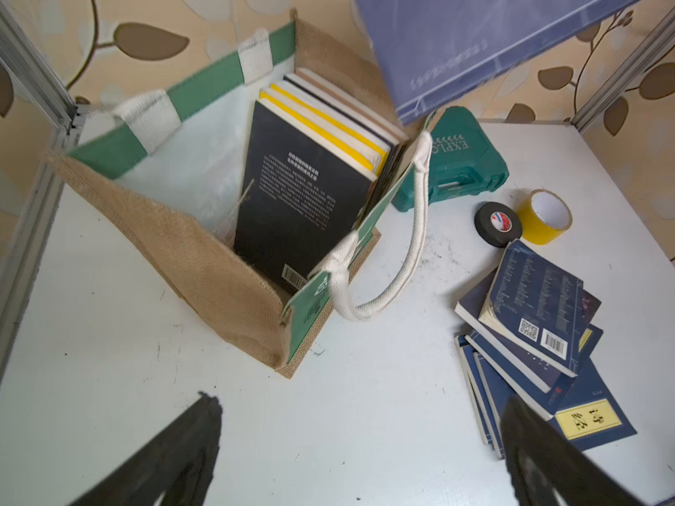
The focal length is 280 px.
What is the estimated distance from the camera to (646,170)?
0.61 meters

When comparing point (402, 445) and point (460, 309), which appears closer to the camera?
point (402, 445)

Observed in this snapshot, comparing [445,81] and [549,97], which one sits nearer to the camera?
[445,81]

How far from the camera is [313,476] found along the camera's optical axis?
32.4cm

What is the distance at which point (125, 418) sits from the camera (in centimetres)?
33.5

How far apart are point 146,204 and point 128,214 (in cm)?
2.5

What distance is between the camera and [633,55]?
59.6cm

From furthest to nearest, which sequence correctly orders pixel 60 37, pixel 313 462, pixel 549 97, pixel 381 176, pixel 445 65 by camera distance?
1. pixel 549 97
2. pixel 60 37
3. pixel 313 462
4. pixel 381 176
5. pixel 445 65

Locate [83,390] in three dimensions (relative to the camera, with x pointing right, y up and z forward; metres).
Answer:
(-0.284, -0.145, 0.344)

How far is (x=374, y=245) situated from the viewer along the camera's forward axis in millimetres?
470

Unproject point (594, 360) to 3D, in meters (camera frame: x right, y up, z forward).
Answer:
(0.415, -0.163, 0.420)

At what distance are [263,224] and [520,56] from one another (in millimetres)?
300

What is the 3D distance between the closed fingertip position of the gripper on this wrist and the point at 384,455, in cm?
30.7

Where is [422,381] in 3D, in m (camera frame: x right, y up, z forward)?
(0.118, -0.166, 0.381)

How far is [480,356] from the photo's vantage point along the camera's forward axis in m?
0.38

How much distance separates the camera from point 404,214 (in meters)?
0.51

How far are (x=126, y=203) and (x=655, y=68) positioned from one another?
101.2cm

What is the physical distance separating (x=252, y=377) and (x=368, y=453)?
166 mm

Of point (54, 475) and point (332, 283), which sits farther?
point (54, 475)

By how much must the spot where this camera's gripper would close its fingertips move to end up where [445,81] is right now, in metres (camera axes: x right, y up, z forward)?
(0.063, 0.155, 0.083)

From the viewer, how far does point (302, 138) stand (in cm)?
28.4

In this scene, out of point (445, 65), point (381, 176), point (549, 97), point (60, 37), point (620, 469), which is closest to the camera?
point (445, 65)

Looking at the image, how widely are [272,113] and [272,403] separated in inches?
12.22

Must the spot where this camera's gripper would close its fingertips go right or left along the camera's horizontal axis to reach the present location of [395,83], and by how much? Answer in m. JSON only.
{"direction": "right", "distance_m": 0.031}

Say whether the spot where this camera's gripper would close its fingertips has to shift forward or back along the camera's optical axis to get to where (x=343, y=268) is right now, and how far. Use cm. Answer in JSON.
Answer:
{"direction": "forward", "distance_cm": 9.4}

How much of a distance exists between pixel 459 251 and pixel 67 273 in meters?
0.58

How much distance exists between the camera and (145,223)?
0.648 ft
